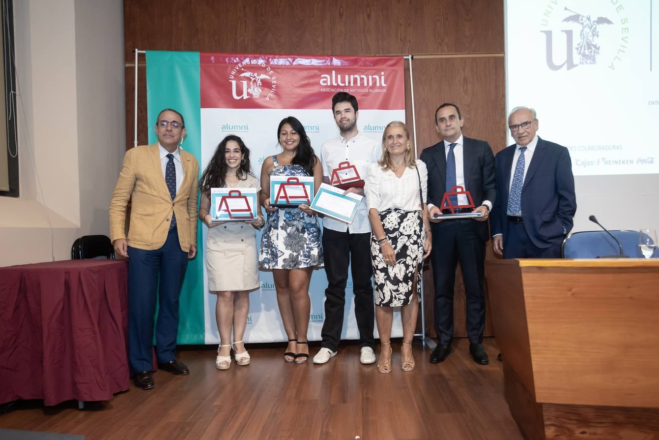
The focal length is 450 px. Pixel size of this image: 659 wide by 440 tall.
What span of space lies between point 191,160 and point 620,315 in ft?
8.95

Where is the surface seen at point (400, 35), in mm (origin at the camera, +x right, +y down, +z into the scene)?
(645, -1666, 4053)

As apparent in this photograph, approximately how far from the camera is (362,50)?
13.3 ft

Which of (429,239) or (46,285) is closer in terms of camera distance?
(46,285)

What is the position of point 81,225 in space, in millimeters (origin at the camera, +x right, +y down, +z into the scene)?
(-1822, 38, 3290)

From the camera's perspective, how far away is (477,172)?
3.22 m

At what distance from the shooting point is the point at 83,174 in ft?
10.9

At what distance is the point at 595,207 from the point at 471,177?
1.38 m

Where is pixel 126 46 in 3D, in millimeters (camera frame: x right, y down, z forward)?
(-1814, -1549, 3989)

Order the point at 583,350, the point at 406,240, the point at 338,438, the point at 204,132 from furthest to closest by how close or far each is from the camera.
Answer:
the point at 204,132
the point at 406,240
the point at 338,438
the point at 583,350

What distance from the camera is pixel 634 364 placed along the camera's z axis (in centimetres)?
151

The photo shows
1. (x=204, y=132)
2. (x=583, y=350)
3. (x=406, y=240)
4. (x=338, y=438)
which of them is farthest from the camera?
(x=204, y=132)

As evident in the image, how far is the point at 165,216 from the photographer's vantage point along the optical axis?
297cm

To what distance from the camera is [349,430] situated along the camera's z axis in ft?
6.89

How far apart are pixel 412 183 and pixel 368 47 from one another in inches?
67.4

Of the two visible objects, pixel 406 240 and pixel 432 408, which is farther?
pixel 406 240

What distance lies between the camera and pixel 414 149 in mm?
3952

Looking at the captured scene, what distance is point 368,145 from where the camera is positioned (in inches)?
130

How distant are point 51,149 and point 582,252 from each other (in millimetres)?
3510

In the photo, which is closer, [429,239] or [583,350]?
[583,350]

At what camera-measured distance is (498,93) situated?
4.01 metres

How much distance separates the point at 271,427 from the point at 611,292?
1.58m

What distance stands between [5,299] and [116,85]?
2165 mm
